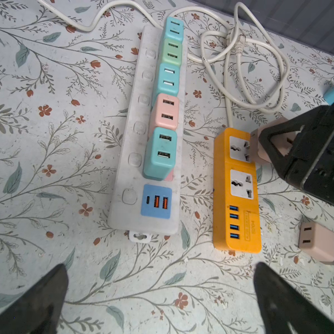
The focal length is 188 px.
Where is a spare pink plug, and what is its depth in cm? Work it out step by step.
Location: (321, 243)
Edge pixels: (312, 257), (327, 228)
Apparent span = √((327 - 312)² + (257 - 228)²) = 33 px
Physical span ≈ 4.4 cm
Distance = focal length × physical span / apparent span = 188 × 4.4 / 33 = 25.1 cm
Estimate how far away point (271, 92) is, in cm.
37.9
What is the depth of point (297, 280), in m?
0.26
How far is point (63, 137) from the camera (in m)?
0.24
